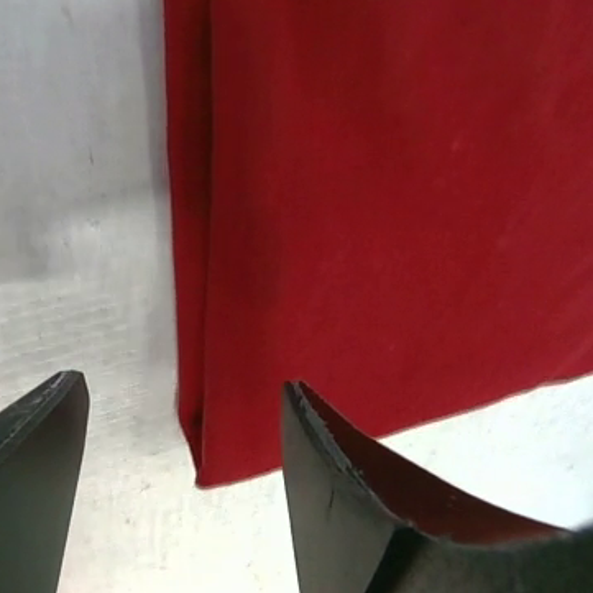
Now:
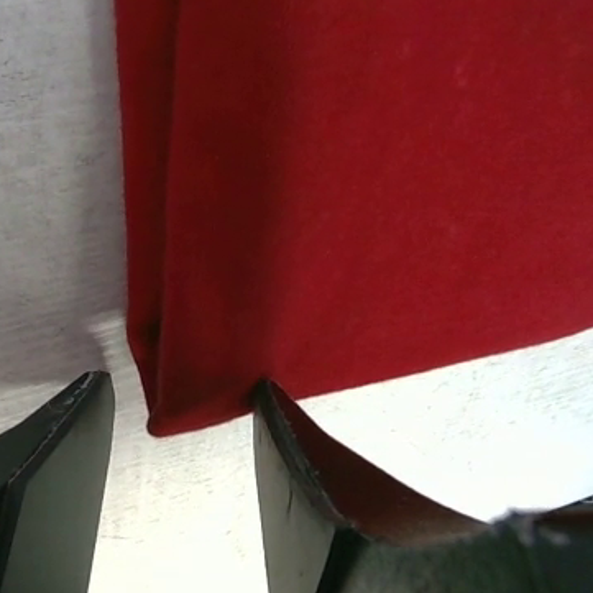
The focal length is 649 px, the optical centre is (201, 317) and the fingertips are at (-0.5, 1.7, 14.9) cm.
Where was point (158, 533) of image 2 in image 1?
[193, 565]
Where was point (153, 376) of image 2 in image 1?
[199, 444]
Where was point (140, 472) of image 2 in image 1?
[181, 516]
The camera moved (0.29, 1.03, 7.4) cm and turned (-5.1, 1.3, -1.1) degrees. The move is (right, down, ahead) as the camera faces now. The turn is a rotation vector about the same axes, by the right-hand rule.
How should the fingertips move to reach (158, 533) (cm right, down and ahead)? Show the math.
Match in image 1: (193, 565)
Lens distortion: small
With the camera's turn undone = (193, 565) rotated by (5.1, -1.3, 1.1) degrees = (175, 501)
Disparity in y = 501 - 533 = -32 px
Pixels from centre = 501 - 317 = 184 px
Depth = (focal length × move down - pixels from centre × move ahead) / disparity = (649 × 1.03 - 184 × 7.4) / (-32) = (668.47 - 1361.6) / (-32) = -693.13 / (-32) = 21.7 cm
Right of the camera = (x - centre x) × depth / focal length = (158 - 201) × 21.7 / 649 = -1.4 cm
Down from the camera = (y - centre y) × depth / focal length = (533 - 317) × 21.7 / 649 = 7.2 cm
Offset = (right, down, depth) - fingertips = (-1.4, 7.2, 21.7) - (-0.5, 1.7, 14.9) = (-0.9, 5.5, 6.8) cm
Between the fingers? no
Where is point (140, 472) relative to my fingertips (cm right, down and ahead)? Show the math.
Match in image 1: (181, 516)
Lens distortion: small
With the camera's turn undone = (181, 516) rotated by (5.1, -1.3, 1.1) degrees = (164, 454)
Disparity in x = 164 - 140 = 24 px
Pixels from centre = 164 - 201 = -37 px
Depth = (focal length × move right - pixels from centre × move ahead) / disparity = (649 × 0.29 - (-37) × 7.4) / 24 = (188.21 - (-273.8)) / 24 = 462.01 / 24 = 19.3 cm
Right of the camera = (x - centre x) × depth / focal length = (140 - 201) × 19.3 / 649 = -1.8 cm
Down from the camera = (y - centre y) × depth / focal length = (472 - 317) × 19.3 / 649 = 4.6 cm
Offset = (right, down, depth) - fingertips = (-1.8, 4.6, 19.3) - (-0.5, 1.7, 14.9) = (-1.3, 2.9, 4.4) cm
Between the fingers? no
